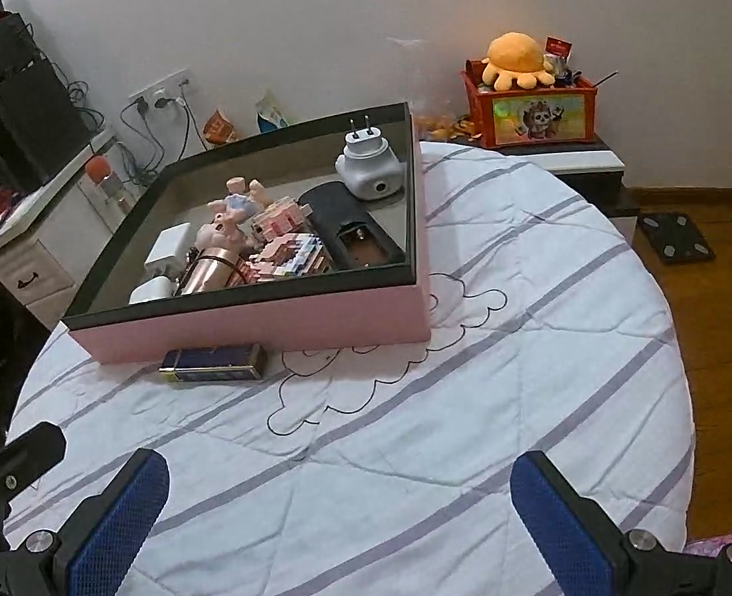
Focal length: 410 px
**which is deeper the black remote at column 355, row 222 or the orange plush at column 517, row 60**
the orange plush

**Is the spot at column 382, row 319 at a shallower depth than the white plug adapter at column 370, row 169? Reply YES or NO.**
YES

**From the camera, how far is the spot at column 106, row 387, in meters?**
around 0.280 meters

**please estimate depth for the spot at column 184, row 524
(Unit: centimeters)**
around 18.9 centimeters

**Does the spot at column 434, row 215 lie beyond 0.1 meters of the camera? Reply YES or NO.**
YES

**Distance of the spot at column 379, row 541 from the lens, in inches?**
around 6.5 inches

